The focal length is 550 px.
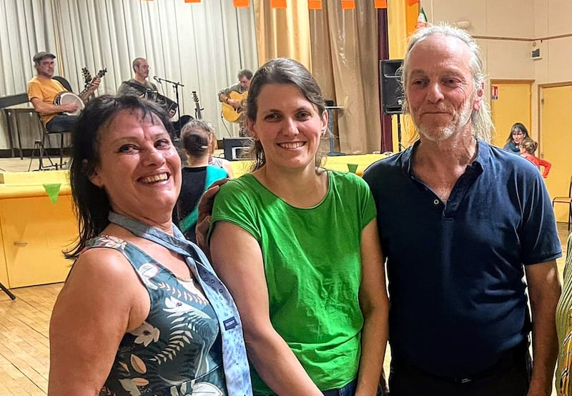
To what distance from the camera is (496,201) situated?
4.55 ft

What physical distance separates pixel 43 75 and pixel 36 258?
107 inches

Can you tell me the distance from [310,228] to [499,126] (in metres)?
8.00

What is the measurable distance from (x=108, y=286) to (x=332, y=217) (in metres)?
0.57

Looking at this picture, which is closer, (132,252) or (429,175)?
(132,252)

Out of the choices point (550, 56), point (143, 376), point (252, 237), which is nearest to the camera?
point (143, 376)

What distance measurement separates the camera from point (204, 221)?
1.34 m

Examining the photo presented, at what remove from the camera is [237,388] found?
3.76 feet

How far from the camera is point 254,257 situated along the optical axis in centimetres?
123

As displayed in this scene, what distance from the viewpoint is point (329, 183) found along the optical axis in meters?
1.39

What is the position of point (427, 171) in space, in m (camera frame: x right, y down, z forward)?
(0.37, -0.07, 1.46)

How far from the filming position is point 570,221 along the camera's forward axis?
7441 mm

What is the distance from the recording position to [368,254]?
137 cm

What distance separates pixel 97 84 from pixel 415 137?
21.6 feet

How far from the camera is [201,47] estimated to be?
9.33m

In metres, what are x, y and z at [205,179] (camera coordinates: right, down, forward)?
(-0.45, -0.10, 3.09)

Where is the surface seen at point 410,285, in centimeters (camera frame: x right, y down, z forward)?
(32, 23, 143)

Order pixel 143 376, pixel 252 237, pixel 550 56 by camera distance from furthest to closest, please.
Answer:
pixel 550 56 > pixel 252 237 > pixel 143 376

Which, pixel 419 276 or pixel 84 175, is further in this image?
pixel 419 276

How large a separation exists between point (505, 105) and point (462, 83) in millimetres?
7759

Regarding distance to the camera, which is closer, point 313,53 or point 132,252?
point 132,252

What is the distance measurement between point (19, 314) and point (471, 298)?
3975 mm

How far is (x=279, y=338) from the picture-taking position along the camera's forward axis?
4.03 feet
